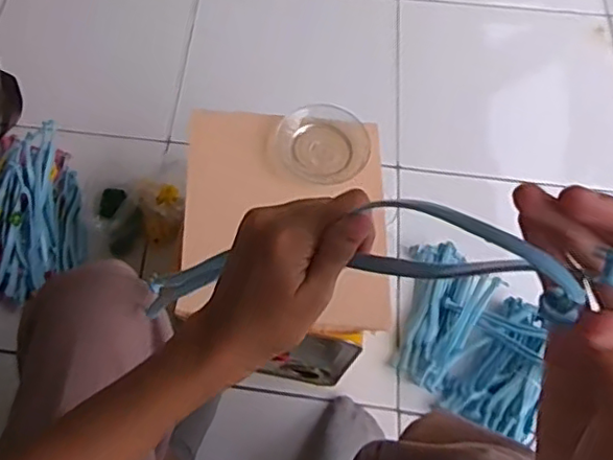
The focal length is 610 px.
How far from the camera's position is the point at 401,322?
0.952 meters

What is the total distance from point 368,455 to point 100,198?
1.866 feet

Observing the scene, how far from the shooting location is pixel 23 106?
3.308ft

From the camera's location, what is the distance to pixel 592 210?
0.737 feet

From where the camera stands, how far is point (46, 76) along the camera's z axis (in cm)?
107.6

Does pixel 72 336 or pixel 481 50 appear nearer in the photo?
pixel 72 336

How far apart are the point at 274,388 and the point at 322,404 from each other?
0.068 meters

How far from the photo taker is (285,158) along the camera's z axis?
77.7 cm

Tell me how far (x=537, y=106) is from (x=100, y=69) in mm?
820

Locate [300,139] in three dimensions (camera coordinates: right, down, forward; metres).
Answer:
(-0.011, -0.114, 0.777)

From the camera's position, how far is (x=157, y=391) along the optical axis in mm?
341

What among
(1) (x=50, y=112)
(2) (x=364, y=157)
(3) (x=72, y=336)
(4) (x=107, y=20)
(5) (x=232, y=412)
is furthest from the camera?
(4) (x=107, y=20)

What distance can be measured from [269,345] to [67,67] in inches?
37.98

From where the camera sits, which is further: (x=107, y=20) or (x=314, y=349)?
(x=107, y=20)

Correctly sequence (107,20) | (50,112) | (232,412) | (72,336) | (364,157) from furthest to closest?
(107,20), (50,112), (232,412), (364,157), (72,336)

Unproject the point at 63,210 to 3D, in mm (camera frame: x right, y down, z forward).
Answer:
(-389, -30, 930)

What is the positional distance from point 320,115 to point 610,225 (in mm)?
564

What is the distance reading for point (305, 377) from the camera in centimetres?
87.2

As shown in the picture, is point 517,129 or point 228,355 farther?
point 517,129

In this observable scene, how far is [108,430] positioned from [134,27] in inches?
38.91

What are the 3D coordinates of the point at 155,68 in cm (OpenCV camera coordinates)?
(-29.7, -31.5, 115.1)

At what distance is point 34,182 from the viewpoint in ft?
2.759

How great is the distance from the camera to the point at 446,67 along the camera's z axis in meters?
1.216
